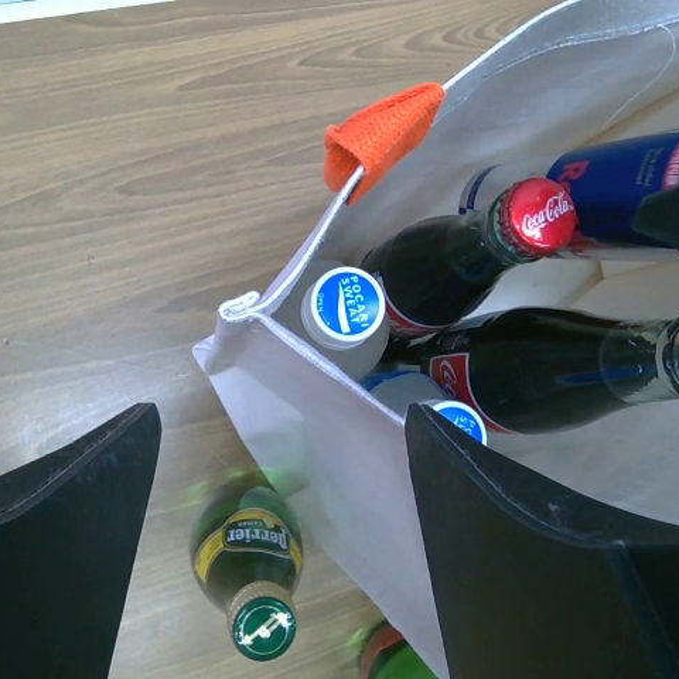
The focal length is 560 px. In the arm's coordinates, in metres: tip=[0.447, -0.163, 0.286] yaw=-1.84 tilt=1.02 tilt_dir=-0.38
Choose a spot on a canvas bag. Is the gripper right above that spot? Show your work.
Canvas bag: at (599, 70)
Going straight down, the gripper lands at: (234, 418)
Offset right in the image ≈ 0.148 m
Offset up in the image ≈ 0.152 m
Image right, in the arm's axes = (cos(yaw), sin(yaw)) = (cos(-1.84), sin(-1.84)) = (-0.266, -0.964)
Image up, in the arm's axes = (-sin(yaw), cos(yaw)) = (0.964, -0.266)
Move = offset right × image right + offset up × image up = 0.148 × (-0.266, -0.964) + 0.152 × (0.964, -0.266) = (0.107, -0.183) m
Target = tip + move = (0.447, -0.163) + (0.107, -0.183) = (0.554, -0.346) m
Distance to move = √(0.107² + (-0.183)²) = 0.212 m
Lined up (within 0.02 m)? 0.212 ≥ 0.02, so no
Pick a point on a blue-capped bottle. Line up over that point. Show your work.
Blue-capped bottle: at (334, 307)
Going straight down, the gripper lands at: (234, 418)
Offset right in the image ≈ 0.027 m
Offset up in the image ≈ 0.042 m
Image right, in the arm's axes = (cos(yaw), sin(yaw)) = (cos(-1.84), sin(-1.84)) = (-0.266, -0.964)
Image up, in the arm's axes = (-sin(yaw), cos(yaw)) = (0.964, -0.266)
Move = offset right × image right + offset up × image up = 0.027 × (-0.266, -0.964) + 0.042 × (0.964, -0.266) = (0.033, -0.037) m
Target = tip + move = (0.447, -0.163) + (0.033, -0.037) = (0.480, -0.200) m
Distance to move = √(0.033² + (-0.037)²) = 0.050 m
Lined up to begin with (within 0.02 m)? 0.050 ≥ 0.02, so no
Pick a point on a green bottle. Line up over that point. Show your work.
Green bottle: at (246, 536)
Going straight down, the gripper lands at: (234, 418)
Offset right in the image ≈ 0.002 m
Offset up in the image ≈ -0.060 m
Image right, in the arm's axes = (cos(yaw), sin(yaw)) = (cos(-1.84), sin(-1.84)) = (-0.266, -0.964)
Image up, in the arm's axes = (-sin(yaw), cos(yaw)) = (0.964, -0.266)
Move = offset right × image right + offset up × image up = 0.002 × (-0.266, -0.964) + (-0.060) × (0.964, -0.266) = (-0.058, 0.014) m
Target = tip + move = (0.447, -0.163) + (-0.058, 0.014) = (0.389, -0.149) m
Distance to move = √((-0.058)² + 0.014²) = 0.060 m
Lined up to begin with (within 0.02 m)? 0.060 ≥ 0.02, so no
